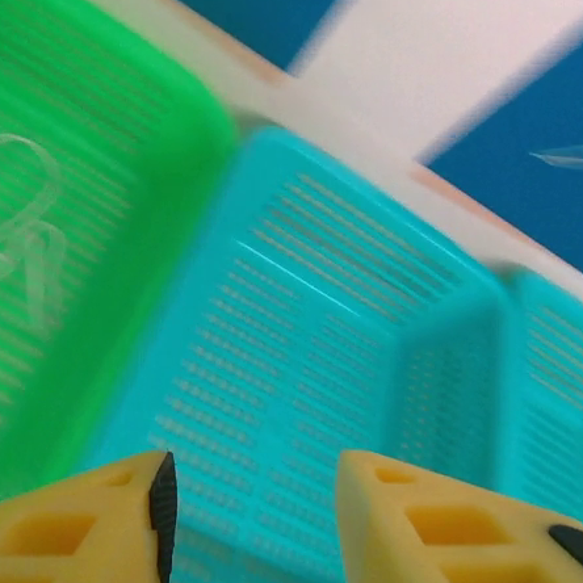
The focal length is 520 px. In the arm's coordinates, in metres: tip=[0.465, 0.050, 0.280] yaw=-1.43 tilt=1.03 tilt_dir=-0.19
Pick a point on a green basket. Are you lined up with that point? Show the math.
Green basket: at (155, 116)
Where the gripper would land, going straight down: (42, 537)
Gap right in the image ≈ 0.023 m
Gap up in the image ≈ 0.284 m
Image right, in the arm's axes = (cos(yaw), sin(yaw)) = (cos(-1.43), sin(-1.43)) = (0.140, -0.990)
Image up, in the arm's axes = (-sin(yaw), cos(yaw)) = (0.990, 0.140)
Move = gap right * image right + gap up * image up = 0.023 * (0.140, -0.990) + 0.284 * (0.990, 0.140) = (0.284, 0.017) m
Goal = tip + move = (0.465, 0.050) + (0.284, 0.017) = (0.749, 0.067) m
Length of the move = sqrt(0.284^2 + 0.017^2) = 0.285 m
Lined up (within 0.02 m)? 0.285 >= 0.02, so no
